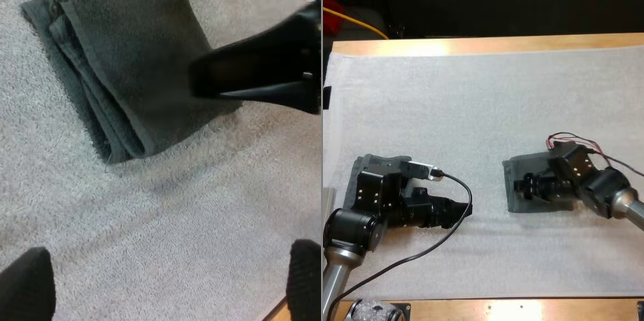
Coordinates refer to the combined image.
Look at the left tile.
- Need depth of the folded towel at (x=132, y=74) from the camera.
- 33.2 cm
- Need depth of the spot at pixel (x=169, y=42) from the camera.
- 36.5 cm
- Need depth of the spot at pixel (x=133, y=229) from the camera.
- 32.1 cm
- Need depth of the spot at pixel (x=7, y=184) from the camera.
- 27.1 cm
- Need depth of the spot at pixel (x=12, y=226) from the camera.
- 26.8 cm
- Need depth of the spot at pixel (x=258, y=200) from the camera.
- 41.7 cm
